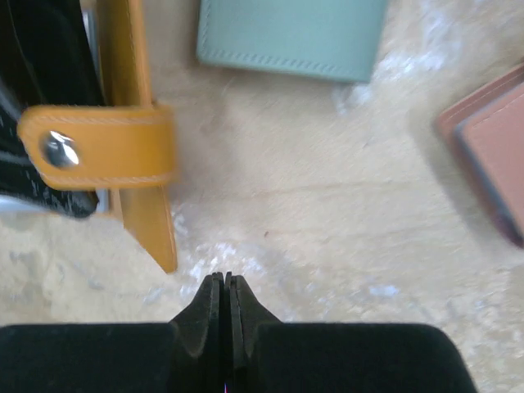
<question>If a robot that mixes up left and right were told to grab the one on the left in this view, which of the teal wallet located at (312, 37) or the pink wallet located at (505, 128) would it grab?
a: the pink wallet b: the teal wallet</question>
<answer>a</answer>
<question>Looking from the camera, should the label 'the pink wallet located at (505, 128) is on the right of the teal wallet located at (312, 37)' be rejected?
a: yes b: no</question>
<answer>b</answer>
